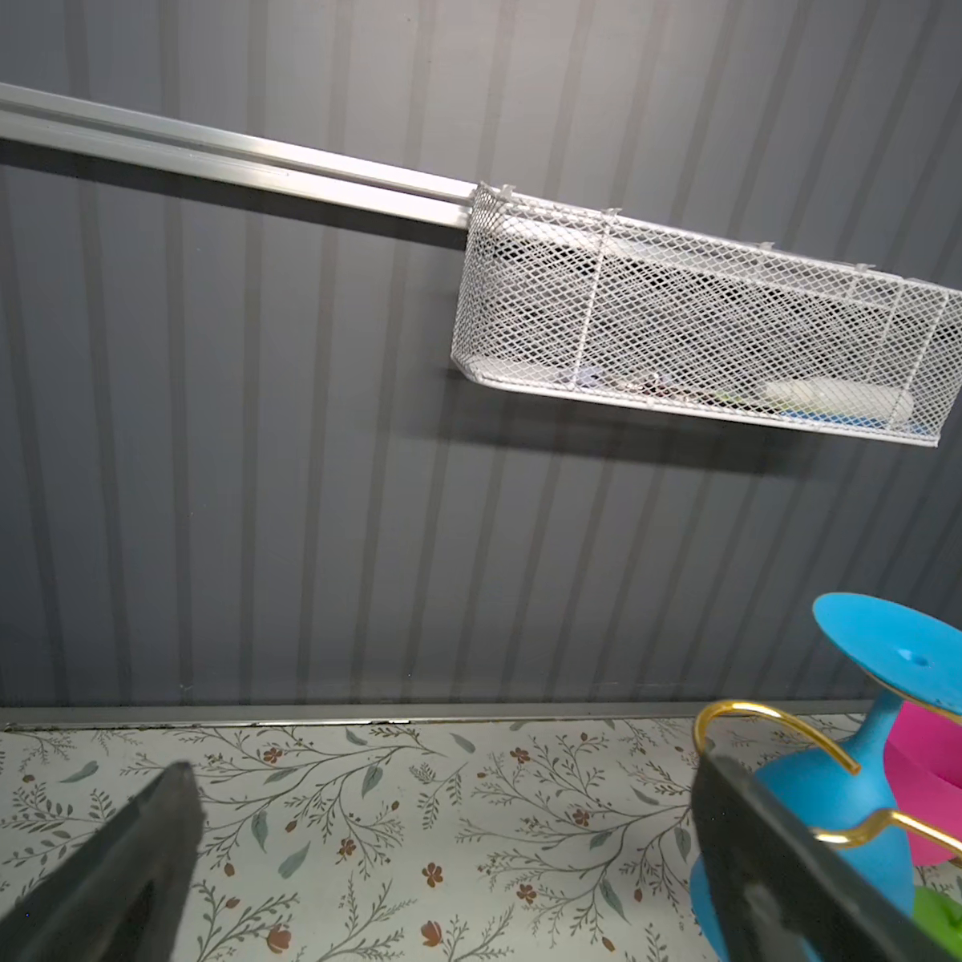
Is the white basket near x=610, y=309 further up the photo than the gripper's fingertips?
Yes.
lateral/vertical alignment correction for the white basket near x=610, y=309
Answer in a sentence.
The move is 108 mm to the right and 26 mm up.
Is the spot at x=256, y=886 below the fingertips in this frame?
Yes.
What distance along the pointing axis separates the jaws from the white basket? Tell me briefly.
Still 290 mm.
